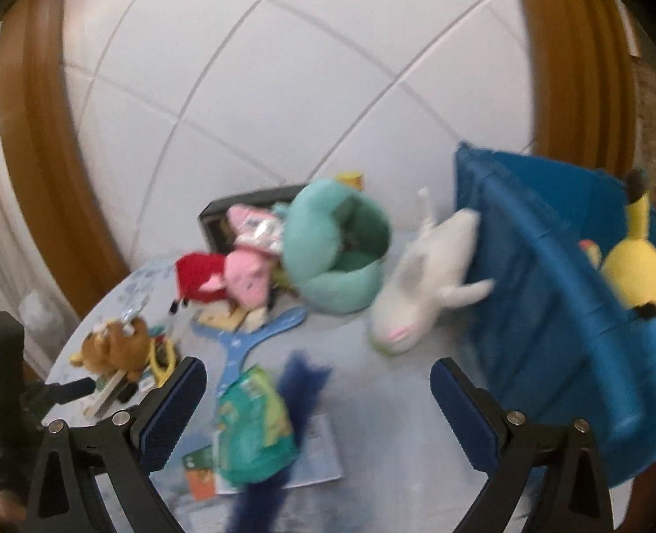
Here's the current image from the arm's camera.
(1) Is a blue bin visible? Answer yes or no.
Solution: Yes
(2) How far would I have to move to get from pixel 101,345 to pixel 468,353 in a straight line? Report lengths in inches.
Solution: Close to 25.2 inches.
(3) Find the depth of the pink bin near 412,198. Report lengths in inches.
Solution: I can't find the pink bin in this picture.
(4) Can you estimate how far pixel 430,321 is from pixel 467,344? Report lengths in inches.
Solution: I get 4.9 inches.
